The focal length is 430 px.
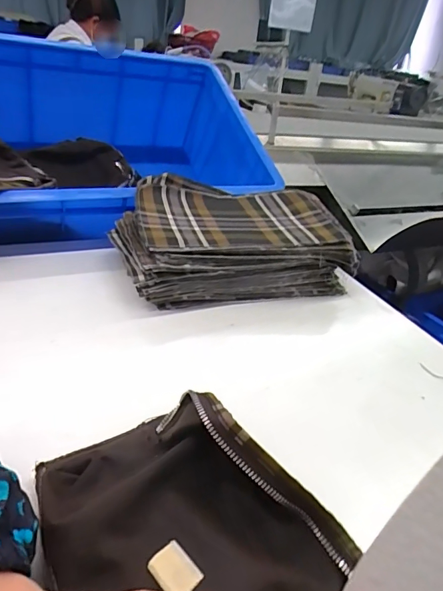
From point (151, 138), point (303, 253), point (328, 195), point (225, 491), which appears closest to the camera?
point (225, 491)

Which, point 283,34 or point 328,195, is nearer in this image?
point 328,195

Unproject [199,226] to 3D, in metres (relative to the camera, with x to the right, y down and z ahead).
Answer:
(-0.026, -0.084, 0.521)

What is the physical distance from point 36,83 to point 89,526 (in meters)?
0.72

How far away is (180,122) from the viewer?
898mm

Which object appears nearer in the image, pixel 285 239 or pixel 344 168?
pixel 285 239

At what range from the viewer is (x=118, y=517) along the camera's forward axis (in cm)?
23.6

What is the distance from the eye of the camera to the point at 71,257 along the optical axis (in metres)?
0.55

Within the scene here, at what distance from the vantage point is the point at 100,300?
1.557 feet

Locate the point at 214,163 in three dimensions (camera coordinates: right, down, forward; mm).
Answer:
(-14, -269, 875)

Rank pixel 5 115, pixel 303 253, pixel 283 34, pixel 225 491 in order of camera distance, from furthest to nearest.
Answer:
pixel 283 34, pixel 5 115, pixel 303 253, pixel 225 491

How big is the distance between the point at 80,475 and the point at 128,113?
2.474 feet

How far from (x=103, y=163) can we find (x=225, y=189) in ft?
0.76

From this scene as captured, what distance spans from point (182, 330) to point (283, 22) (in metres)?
1.97

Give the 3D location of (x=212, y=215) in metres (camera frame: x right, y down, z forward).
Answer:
(-0.012, -0.104, 0.554)

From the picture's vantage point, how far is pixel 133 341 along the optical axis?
1.450 feet

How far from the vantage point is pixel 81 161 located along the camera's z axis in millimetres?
715

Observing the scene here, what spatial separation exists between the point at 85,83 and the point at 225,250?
493 mm

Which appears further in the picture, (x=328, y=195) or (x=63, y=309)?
(x=328, y=195)

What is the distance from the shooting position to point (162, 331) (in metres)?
0.46

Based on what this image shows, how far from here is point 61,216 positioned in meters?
0.56

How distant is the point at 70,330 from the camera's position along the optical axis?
439 mm

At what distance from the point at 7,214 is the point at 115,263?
0.14 metres
